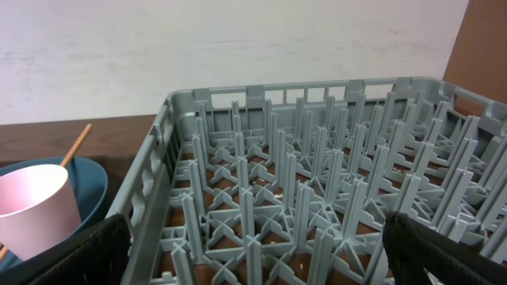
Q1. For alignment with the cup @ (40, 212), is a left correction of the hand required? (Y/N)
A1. Y

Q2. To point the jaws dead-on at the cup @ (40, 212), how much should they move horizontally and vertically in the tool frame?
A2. Go 19.0 cm left and 8.1 cm down.

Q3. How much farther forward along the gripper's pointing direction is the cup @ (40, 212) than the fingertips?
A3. 10.7 cm ahead.

